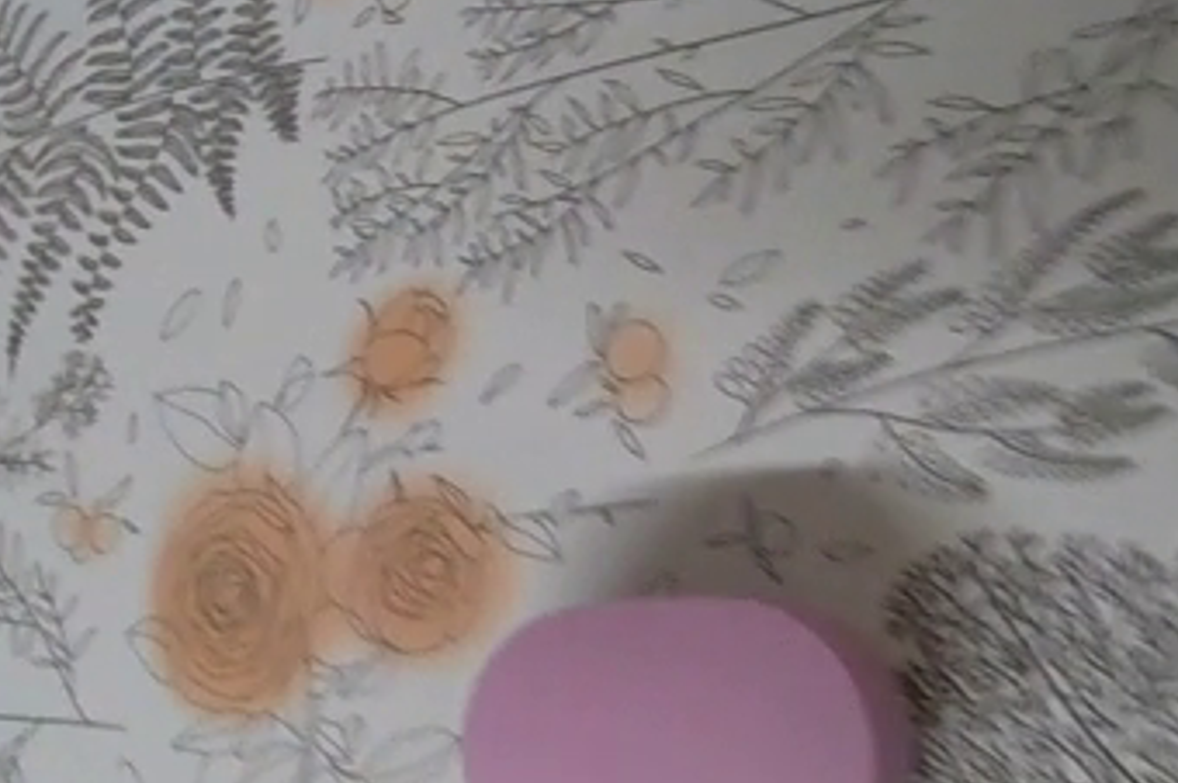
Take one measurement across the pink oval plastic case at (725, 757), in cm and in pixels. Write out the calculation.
Actual size ~ 6.1 cm
Edge pixels: (462, 757), (912, 757)
Size in the image = 912 - 462 = 450 px
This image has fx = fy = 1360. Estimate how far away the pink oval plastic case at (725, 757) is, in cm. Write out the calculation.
Depth = focal length * actual size / size in the image = 1360 * 6.1 / 450 = 18.4 cm
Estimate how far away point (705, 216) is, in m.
0.207
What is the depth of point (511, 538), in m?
0.219
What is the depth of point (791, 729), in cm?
16.5
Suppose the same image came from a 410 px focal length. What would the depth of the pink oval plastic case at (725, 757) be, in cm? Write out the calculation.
Depth = focal length * actual size / size in the image = 410 * 6.1 / 450 = 5.6 cm
